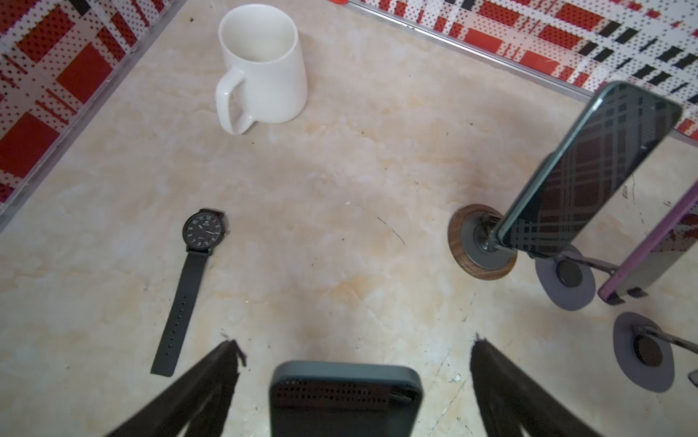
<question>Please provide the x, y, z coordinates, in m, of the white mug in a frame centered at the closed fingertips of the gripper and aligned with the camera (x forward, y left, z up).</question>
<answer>(0.165, 0.093, 0.185)</answer>
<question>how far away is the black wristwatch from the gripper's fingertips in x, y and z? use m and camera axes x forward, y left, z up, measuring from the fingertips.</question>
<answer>(0.173, 0.162, 0.040)</answer>
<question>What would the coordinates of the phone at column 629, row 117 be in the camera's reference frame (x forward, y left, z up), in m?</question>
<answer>(0.186, -0.210, 0.070)</answer>
